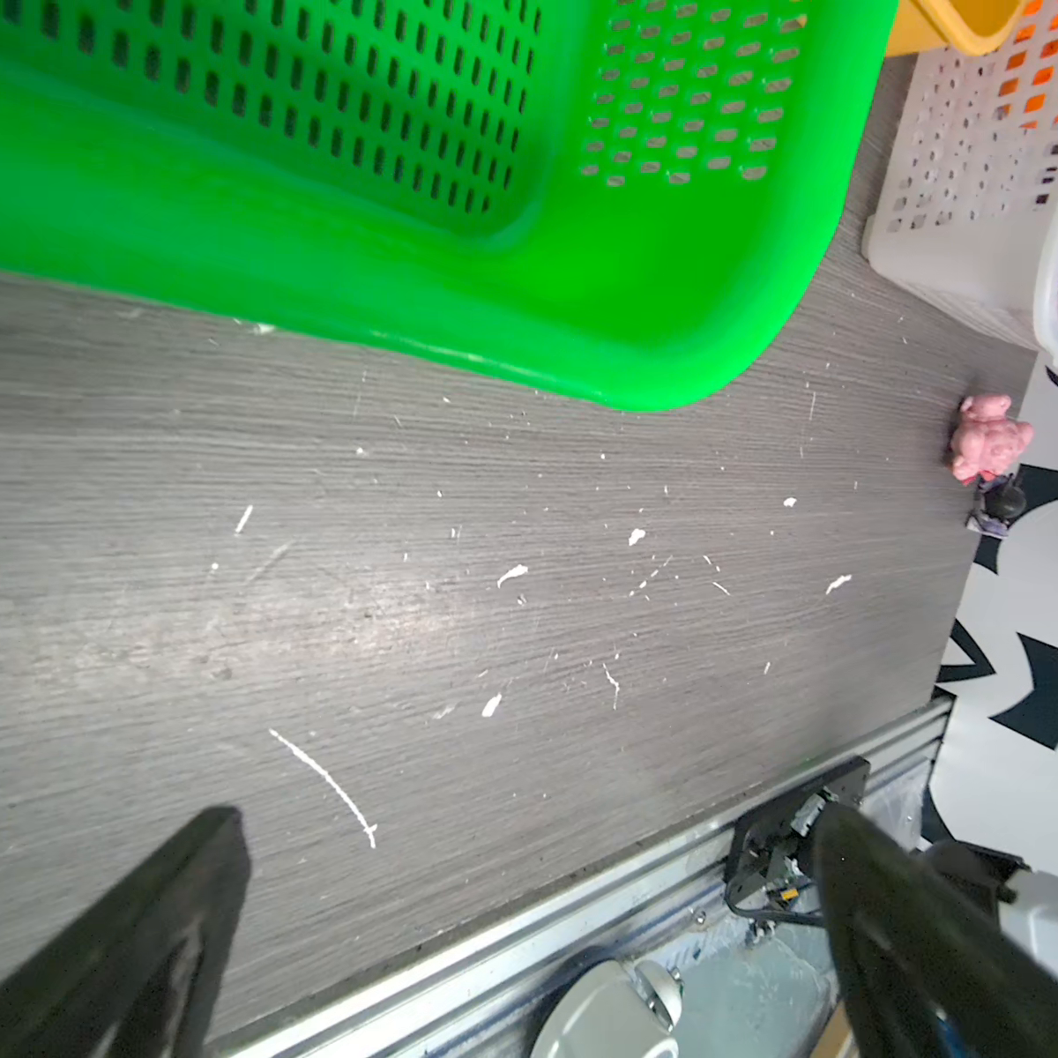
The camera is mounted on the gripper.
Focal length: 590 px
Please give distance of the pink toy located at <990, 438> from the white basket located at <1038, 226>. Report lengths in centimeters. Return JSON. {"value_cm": 26.8}
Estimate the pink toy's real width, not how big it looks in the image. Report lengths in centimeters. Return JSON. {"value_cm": 6.2}
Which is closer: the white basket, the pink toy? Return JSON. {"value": "white basket"}
